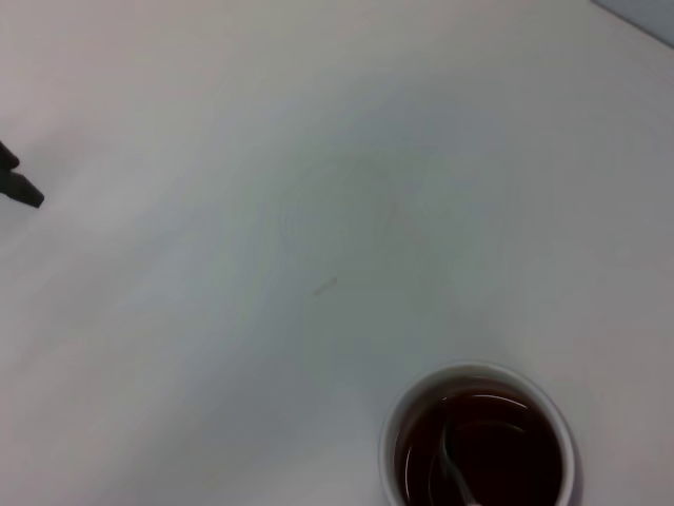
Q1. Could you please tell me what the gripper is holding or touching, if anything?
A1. Nothing that can be seen

Q2. Please determine how far apart the liquid at column 453, row 468 and the cup at column 479, row 444 are. Answer in millimetres.
A2. 18mm

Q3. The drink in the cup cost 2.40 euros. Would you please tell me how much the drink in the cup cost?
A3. 2.40 euros

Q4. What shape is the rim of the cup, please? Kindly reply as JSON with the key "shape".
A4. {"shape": "round"}

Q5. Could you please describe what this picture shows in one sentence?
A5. A white cup of dark reddish-brown liquid sits on a pale, smooth surface, with a small dark gripper tip showing at the left edge.

